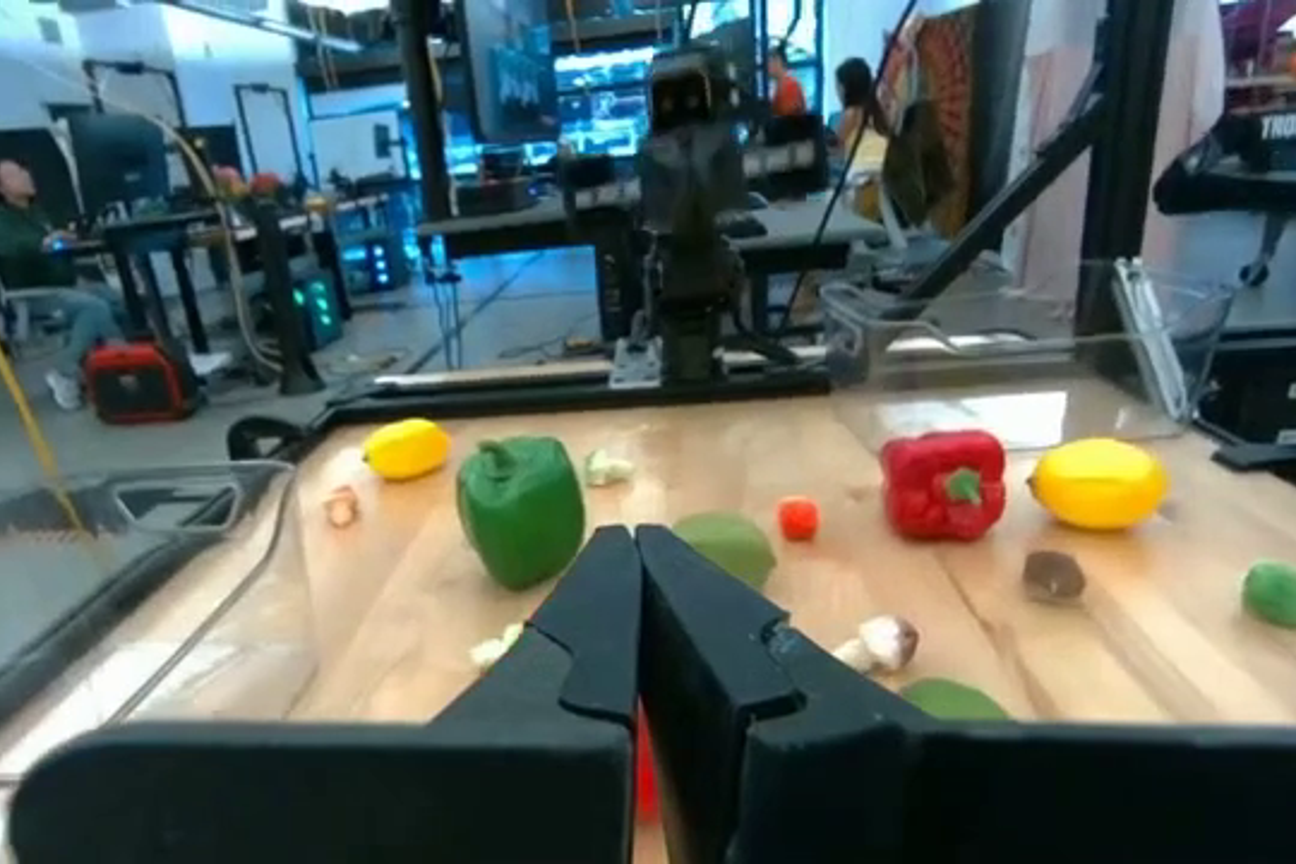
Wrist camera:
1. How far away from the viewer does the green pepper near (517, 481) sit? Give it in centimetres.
44.4 centimeters
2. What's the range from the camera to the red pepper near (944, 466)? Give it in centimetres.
45.3 centimeters
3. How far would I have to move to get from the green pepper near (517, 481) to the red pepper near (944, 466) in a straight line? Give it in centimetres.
24.9 centimeters
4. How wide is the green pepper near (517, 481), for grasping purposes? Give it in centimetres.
7.0 centimeters
